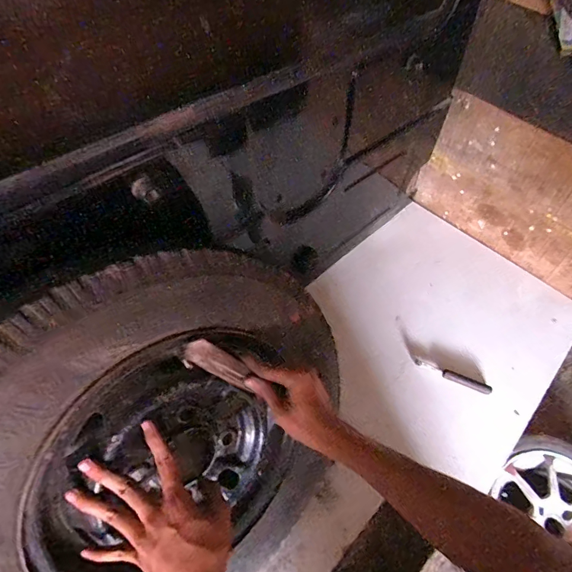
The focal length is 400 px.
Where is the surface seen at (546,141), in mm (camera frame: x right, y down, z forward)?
(549, -304, 752)

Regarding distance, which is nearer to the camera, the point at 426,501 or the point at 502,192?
the point at 426,501

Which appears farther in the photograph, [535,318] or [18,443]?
[535,318]

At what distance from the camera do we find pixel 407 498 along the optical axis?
44.1 centimetres

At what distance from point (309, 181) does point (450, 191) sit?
475mm

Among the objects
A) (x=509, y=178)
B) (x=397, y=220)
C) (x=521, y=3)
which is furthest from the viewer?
(x=397, y=220)

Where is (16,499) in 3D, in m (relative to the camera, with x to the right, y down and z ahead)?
(-0.235, 0.191, 0.403)

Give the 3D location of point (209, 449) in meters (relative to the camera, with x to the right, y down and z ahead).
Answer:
(-0.096, 0.217, 0.557)

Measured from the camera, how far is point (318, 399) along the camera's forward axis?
19.25 inches

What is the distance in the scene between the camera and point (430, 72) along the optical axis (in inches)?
32.85

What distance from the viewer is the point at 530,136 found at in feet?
2.534

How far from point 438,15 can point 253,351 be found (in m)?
0.720

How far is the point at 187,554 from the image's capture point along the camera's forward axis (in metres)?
0.399

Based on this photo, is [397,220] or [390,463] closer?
[390,463]

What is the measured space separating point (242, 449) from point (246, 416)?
0.046 metres

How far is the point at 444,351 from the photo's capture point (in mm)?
841

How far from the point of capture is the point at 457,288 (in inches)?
39.21

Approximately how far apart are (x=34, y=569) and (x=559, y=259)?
106.2 centimetres

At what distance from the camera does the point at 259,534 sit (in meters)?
0.672

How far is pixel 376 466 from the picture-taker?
18.06 inches

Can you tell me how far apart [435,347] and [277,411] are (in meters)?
0.503

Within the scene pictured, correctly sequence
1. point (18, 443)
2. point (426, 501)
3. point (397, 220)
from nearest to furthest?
point (18, 443), point (426, 501), point (397, 220)

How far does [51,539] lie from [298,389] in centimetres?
29.1
